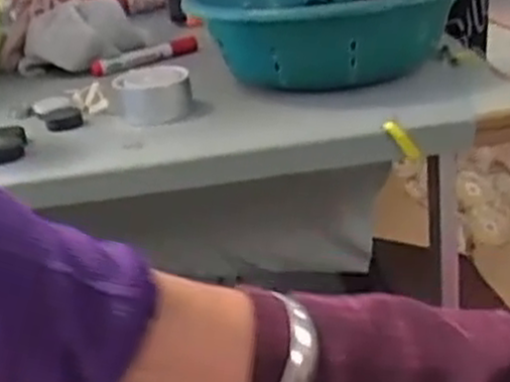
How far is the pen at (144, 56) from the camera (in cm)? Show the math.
Opposite edges: (89, 71), (198, 41)
Real span across the line of sight ≈ 12.6 cm
Span in the image = √((198 − 89)² + (71 − 41)²) = 113 px
Focal length ≈ 810 px
Distance = focal length × real span / span in the image = 810 × 12.6 / 113 = 90.3 cm
